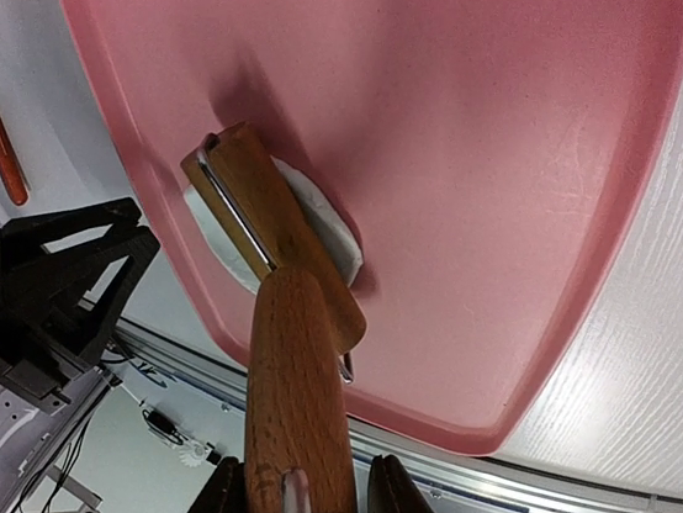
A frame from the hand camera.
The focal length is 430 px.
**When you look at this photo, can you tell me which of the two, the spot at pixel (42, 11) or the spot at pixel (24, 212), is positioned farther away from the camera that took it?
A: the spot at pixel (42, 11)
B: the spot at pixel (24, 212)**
B

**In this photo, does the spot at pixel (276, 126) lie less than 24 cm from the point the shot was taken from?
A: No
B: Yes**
B

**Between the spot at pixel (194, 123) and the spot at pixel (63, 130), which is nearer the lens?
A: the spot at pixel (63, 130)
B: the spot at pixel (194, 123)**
B

